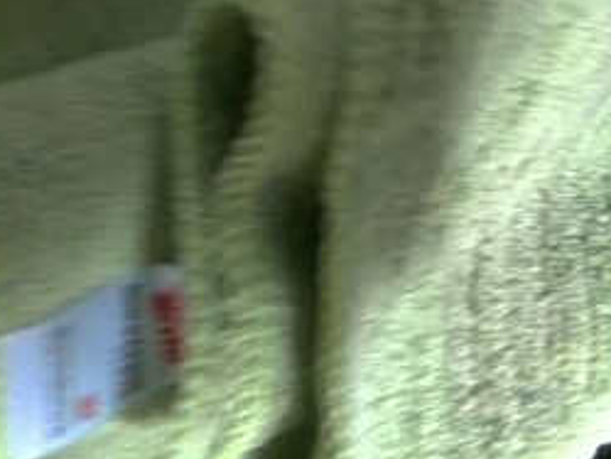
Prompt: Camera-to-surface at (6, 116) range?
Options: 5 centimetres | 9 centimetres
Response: 9 centimetres

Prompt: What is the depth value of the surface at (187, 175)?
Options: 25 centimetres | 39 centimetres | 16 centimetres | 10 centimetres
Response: 10 centimetres

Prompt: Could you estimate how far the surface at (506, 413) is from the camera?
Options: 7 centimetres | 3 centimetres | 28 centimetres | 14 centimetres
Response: 14 centimetres

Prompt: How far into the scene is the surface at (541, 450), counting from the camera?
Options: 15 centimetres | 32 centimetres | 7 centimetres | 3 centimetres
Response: 15 centimetres

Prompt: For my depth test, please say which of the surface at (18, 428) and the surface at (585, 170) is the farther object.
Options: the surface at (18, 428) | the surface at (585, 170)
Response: the surface at (585, 170)

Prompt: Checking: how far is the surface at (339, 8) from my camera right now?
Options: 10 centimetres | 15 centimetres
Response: 10 centimetres

